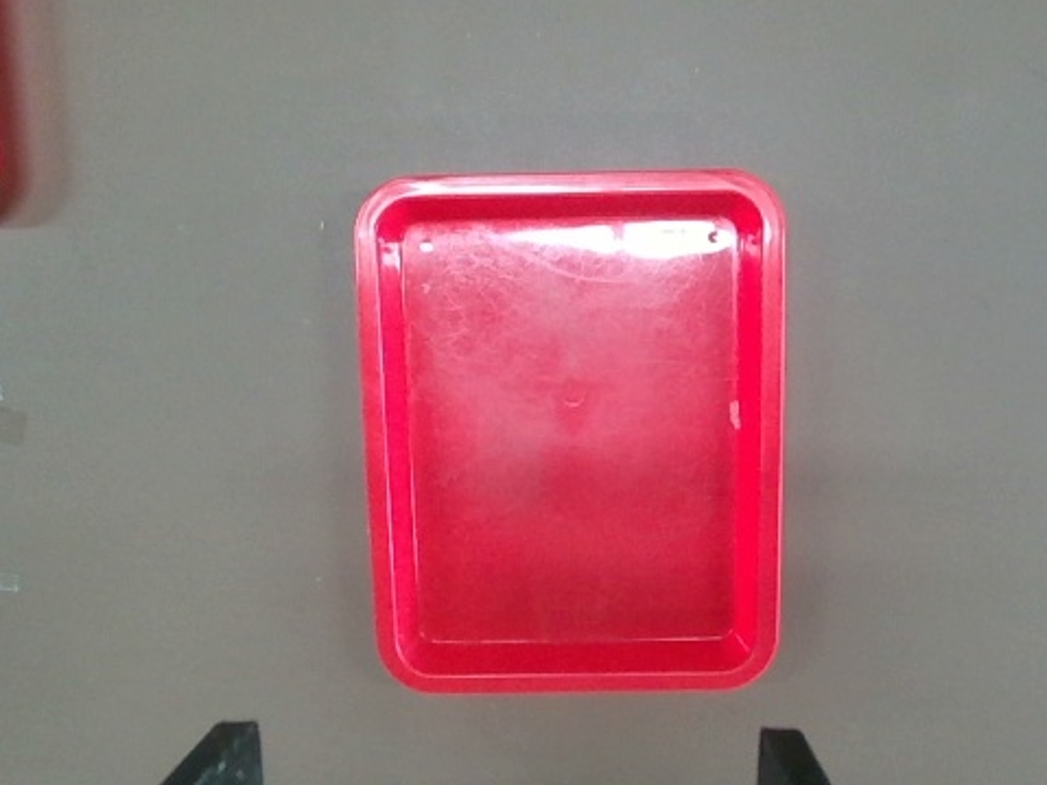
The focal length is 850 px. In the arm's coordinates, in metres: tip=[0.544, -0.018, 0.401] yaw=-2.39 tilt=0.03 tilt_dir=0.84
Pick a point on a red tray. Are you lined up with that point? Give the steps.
Red tray: pixel (571, 335)
Where the gripper would land: (567, 456)
Gap right in the picture ≈ 0.004 m
Gap up in the picture ≈ 0.079 m
Picture right, in the arm's axes = (cos(yaw), sin(yaw)) = (cos(-2.39), sin(-2.39)) = (-0.731, -0.683)
Picture up, in the arm's axes = (-sin(yaw), cos(yaw)) = (0.683, -0.731)
Move = gap right × picture right + gap up × picture up = 0.004 × (-0.731, -0.683) + 0.079 × (0.683, -0.731) = (0.051, -0.060) m
New position = tip + move = (0.544, -0.018) + (0.051, -0.060) = (0.595, -0.078) m
Distance to move = √(0.051² + (-0.060)²) = 0.079 m
Lined up (within 0.02 m)? 0.079 ≥ 0.02, so no
